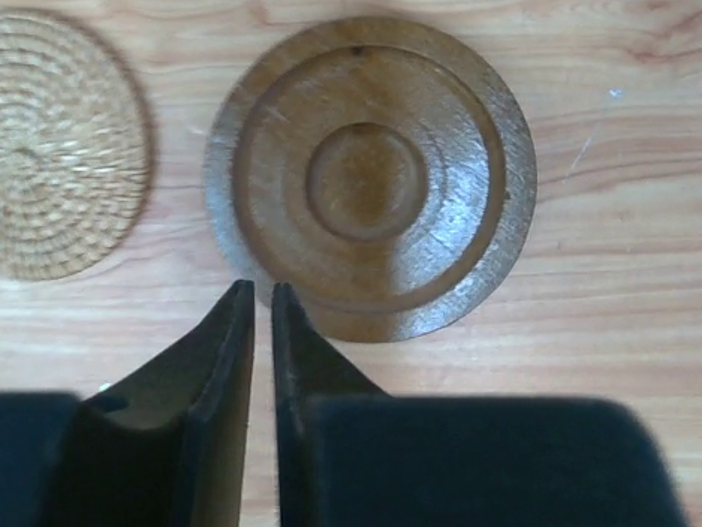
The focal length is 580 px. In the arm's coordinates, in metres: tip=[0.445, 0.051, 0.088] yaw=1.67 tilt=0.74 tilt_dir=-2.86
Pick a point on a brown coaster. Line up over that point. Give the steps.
Brown coaster: pixel (370, 157)
Spot straight below the gripper: (295, 255)
Error right in the picture ≈ 0.025 m
Error up in the picture ≈ 0.034 m
Picture right, in the arm's axes = (cos(yaw), sin(yaw)) = (cos(1.67), sin(1.67)) = (-0.099, 0.995)
Picture up, in the arm's axes = (-sin(yaw), cos(yaw)) = (-0.995, -0.099)
Move = error right × picture right + error up × picture up = 0.025 × (-0.099, 0.995) + 0.034 × (-0.995, -0.099) = (-0.036, 0.022) m
New position = tip + move = (0.445, 0.051) + (-0.036, 0.022) = (0.409, 0.073) m
Length of the move = √((-0.036)² + 0.022²) = 0.042 m
Lined up before the move (within 0.02 m)? 0.042 ≥ 0.02, so no
